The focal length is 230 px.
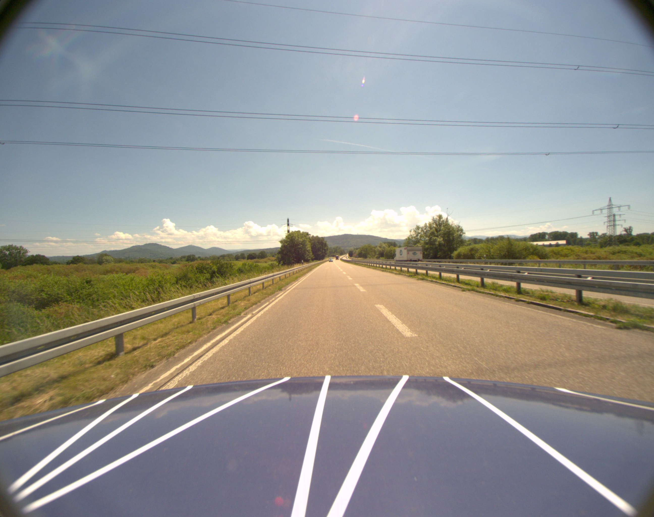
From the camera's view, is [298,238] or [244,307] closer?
[244,307]

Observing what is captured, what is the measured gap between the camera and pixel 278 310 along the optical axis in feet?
24.8

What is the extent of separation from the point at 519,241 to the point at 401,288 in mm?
44463

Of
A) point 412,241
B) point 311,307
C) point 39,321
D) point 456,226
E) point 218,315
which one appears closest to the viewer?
point 218,315

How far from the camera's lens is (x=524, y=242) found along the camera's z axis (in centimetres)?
4129

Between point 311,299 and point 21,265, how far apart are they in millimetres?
87510

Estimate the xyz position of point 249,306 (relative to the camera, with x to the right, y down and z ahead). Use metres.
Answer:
(-2.71, 1.58, 7.95)

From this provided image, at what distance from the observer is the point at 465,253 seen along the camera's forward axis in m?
48.9

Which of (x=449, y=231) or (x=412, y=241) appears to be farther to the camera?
(x=412, y=241)

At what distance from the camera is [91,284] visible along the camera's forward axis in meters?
14.9

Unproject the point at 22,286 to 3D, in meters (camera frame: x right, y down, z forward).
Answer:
(-17.83, 1.46, 13.40)

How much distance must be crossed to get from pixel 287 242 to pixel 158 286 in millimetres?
42667

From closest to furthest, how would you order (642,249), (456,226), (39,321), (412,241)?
(39,321)
(642,249)
(456,226)
(412,241)

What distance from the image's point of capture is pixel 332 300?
8.84 metres

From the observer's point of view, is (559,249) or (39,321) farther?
(559,249)

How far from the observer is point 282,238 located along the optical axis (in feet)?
193

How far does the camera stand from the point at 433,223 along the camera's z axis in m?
64.1

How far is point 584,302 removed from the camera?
667cm

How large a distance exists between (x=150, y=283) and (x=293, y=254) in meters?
40.1

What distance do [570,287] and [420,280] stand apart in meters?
8.15

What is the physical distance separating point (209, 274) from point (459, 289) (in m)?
26.9

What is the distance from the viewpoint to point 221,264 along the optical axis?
93.3ft

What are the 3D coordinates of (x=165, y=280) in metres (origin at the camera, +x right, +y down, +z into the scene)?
(-12.01, 1.40, 16.93)
